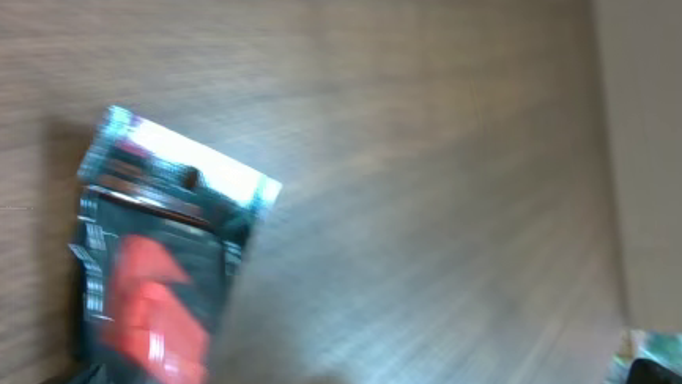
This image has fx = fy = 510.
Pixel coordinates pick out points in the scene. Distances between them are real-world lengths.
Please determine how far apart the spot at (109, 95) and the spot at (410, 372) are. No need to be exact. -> The direct distance between the spot at (109, 95) and the spot at (410, 372) works out to 24 centimetres.
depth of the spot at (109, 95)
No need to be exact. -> From the viewpoint of this photo, the spot at (109, 95) is 19 centimetres away.
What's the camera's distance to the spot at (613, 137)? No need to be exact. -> The camera sees the spot at (613, 137) at a depth of 70 centimetres.
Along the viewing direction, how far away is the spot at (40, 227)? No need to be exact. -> The spot at (40, 227) lies at roughly 17 centimetres from the camera.
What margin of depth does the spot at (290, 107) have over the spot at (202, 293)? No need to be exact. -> The depth of the spot at (290, 107) minus the depth of the spot at (202, 293) comes out to 5 centimetres.
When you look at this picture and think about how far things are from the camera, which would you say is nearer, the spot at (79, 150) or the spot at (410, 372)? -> Between the spot at (79, 150) and the spot at (410, 372), the one more in the foreground is the spot at (79, 150).
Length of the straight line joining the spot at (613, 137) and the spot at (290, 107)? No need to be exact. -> The Euclidean distance from the spot at (613, 137) to the spot at (290, 107) measures 60 centimetres.
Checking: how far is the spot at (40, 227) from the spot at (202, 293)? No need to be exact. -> The segment joining the spot at (40, 227) and the spot at (202, 293) has a length of 6 centimetres.
